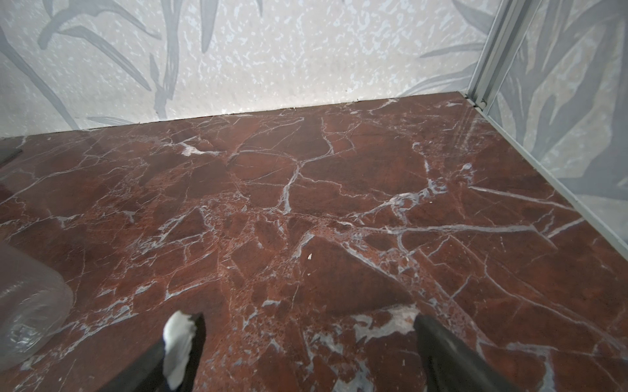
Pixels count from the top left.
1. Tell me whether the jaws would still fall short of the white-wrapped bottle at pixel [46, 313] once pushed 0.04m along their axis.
Yes.
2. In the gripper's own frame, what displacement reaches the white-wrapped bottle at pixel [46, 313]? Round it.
0.23m to the left; 0.08m down; 0.07m forward.
